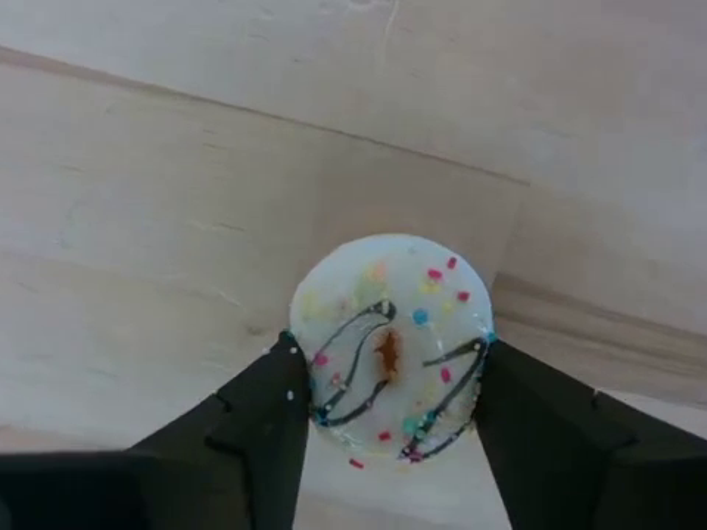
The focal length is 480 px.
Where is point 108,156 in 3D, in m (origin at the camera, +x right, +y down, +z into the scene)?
(-0.052, -0.023, 0.100)

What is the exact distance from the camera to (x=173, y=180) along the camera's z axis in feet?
0.334

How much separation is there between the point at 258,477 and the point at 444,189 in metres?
0.067

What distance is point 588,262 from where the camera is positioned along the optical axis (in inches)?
4.25

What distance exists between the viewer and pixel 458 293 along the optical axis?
0.295ft

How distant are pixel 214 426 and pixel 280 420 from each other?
13 mm

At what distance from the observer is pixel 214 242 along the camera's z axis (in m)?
0.107

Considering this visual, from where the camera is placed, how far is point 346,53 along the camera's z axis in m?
0.093

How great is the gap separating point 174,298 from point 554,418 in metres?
0.084

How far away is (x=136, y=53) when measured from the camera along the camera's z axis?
9.3cm

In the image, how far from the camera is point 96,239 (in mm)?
107

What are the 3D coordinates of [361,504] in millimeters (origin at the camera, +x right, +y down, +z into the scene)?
(2, 67, 133)

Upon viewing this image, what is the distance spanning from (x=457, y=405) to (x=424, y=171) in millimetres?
48

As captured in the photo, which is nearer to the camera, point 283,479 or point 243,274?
point 283,479

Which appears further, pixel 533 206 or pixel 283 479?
pixel 533 206

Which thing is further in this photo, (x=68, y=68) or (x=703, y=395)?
(x=703, y=395)

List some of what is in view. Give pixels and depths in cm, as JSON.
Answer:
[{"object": "round sprinkled donut", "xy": [389, 349], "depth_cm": 9.1}]

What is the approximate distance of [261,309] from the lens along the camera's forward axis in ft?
0.369
